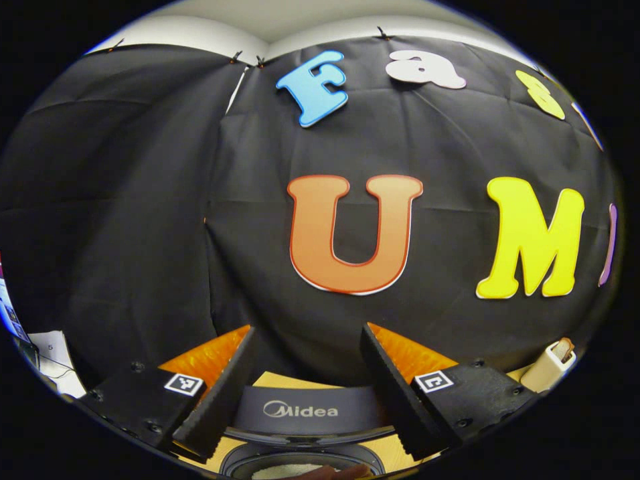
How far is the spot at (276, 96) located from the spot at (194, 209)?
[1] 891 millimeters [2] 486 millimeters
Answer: [2] 486 millimeters
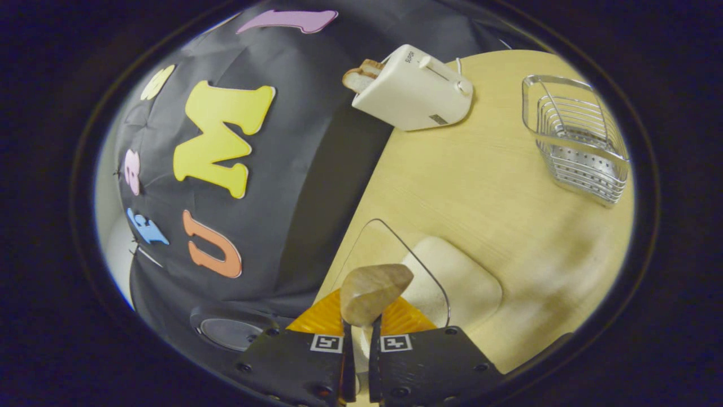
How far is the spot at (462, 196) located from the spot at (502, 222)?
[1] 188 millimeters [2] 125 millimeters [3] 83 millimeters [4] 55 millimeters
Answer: [3] 83 millimeters
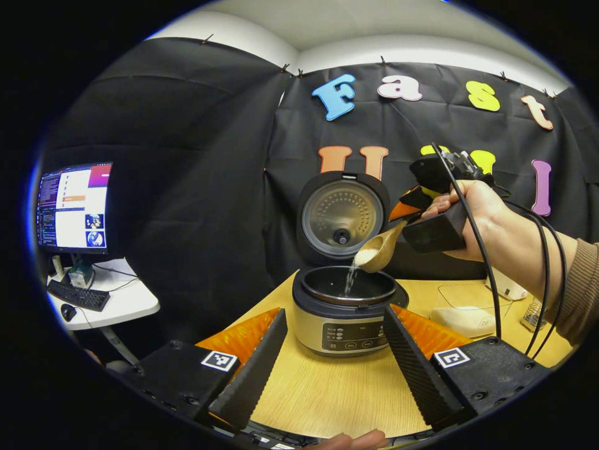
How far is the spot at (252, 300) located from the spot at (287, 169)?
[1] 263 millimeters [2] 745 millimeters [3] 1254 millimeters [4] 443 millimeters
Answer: [2] 745 millimeters
